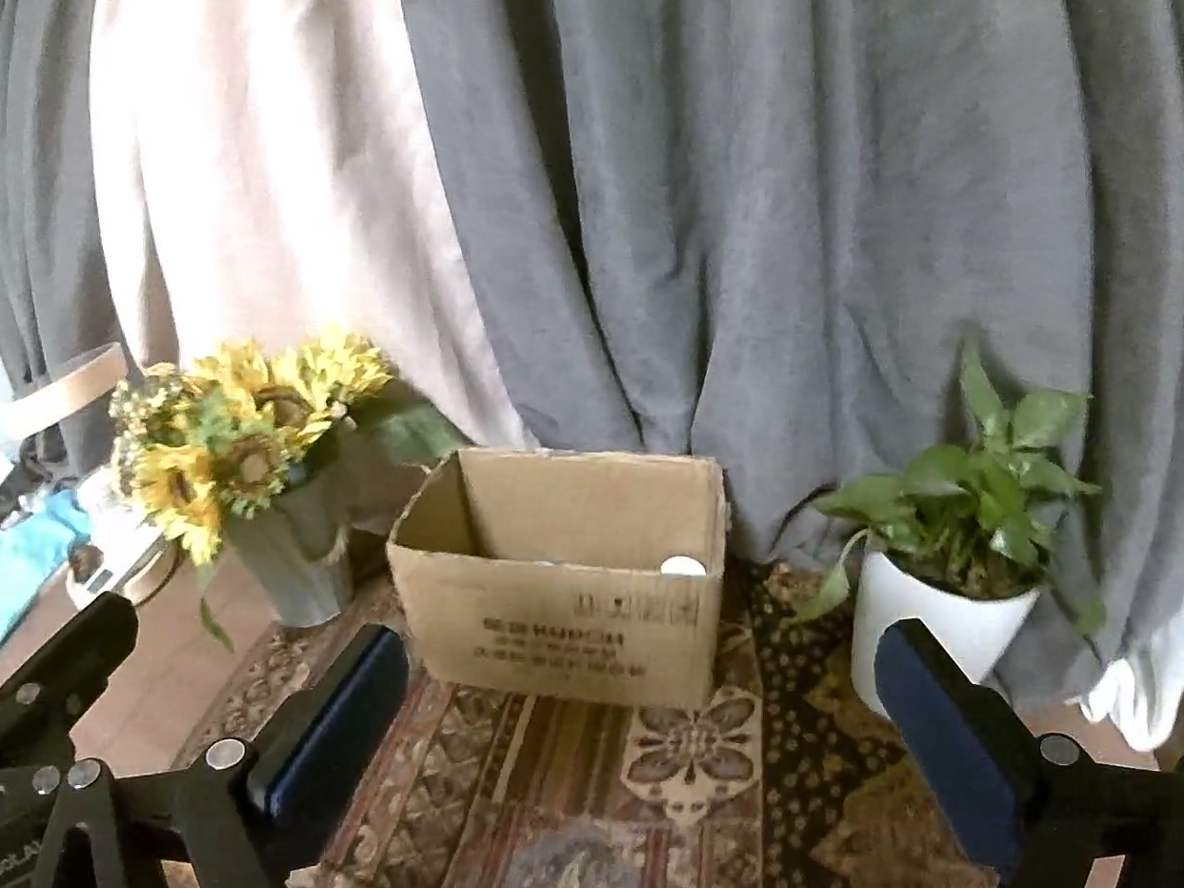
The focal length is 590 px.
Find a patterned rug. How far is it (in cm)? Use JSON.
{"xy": [753, 863], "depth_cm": 31.1}
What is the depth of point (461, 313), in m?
0.54
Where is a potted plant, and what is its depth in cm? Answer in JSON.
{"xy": [954, 533], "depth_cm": 36.4}
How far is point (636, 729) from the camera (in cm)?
41.4
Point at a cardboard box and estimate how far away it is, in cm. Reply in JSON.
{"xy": [484, 571], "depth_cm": 36.7}
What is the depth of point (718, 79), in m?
0.36
